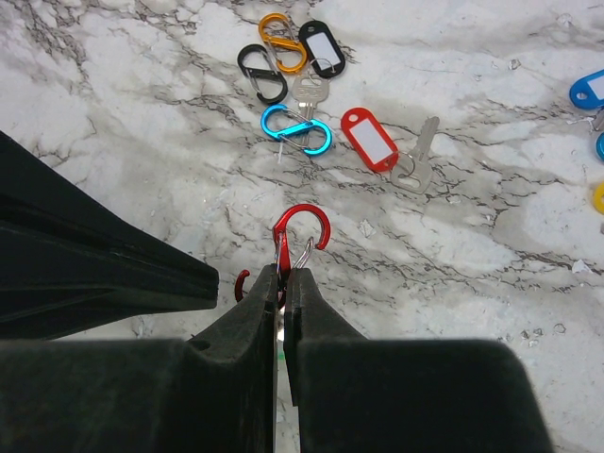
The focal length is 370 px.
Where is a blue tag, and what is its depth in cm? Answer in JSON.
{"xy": [586, 93], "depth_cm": 22.7}
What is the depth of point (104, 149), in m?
0.27
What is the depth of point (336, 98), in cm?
25.0
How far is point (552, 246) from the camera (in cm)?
21.5
